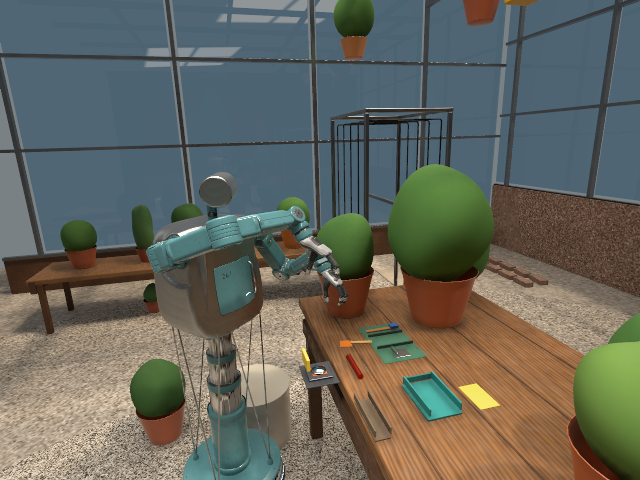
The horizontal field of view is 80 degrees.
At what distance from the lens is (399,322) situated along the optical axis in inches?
70.55

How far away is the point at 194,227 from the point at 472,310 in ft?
4.51

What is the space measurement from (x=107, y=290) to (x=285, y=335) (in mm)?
2626

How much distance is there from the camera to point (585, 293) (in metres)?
4.19

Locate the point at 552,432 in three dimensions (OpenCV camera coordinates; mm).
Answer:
(674, 558, 1103)

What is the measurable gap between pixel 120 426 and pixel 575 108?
5587 mm

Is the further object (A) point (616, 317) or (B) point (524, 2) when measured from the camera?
(A) point (616, 317)

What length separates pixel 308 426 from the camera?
92.78 inches

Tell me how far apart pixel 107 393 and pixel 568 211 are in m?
5.29

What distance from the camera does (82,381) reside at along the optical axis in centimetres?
288.1

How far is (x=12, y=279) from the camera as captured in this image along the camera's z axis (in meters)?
4.62

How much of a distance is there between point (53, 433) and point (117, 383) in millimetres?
518

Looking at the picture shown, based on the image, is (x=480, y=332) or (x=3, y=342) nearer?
(x=480, y=332)

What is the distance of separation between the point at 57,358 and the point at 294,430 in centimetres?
224.3

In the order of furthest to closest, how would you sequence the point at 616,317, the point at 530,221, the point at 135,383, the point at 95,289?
1. the point at 530,221
2. the point at 95,289
3. the point at 616,317
4. the point at 135,383

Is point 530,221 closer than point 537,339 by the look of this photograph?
No

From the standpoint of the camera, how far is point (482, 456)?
102.8cm

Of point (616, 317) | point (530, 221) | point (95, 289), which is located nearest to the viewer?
point (616, 317)

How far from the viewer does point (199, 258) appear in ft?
4.47

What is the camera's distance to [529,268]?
5.02 meters

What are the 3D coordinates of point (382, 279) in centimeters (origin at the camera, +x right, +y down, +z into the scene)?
(78.6, 49.7, 479.0)

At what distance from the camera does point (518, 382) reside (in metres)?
1.33

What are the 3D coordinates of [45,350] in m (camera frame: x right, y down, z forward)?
(-2.409, 0.970, 3.342)
